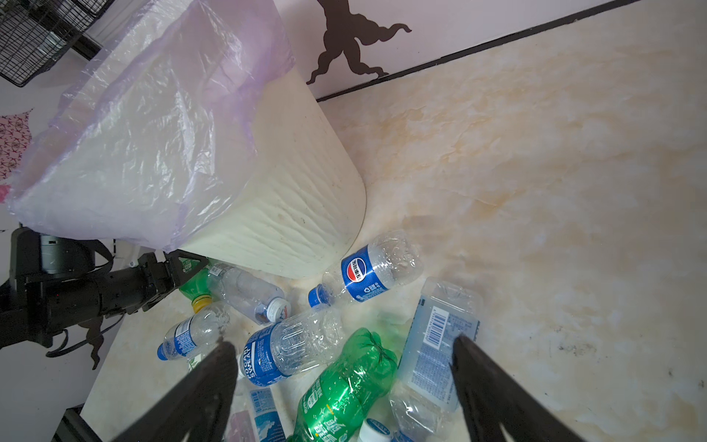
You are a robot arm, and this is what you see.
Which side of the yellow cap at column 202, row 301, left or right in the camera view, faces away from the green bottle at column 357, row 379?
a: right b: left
b: left

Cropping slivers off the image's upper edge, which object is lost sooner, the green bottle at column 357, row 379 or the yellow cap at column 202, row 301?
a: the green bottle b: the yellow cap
b: the yellow cap

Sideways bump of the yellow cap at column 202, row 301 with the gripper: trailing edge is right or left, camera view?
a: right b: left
a: right

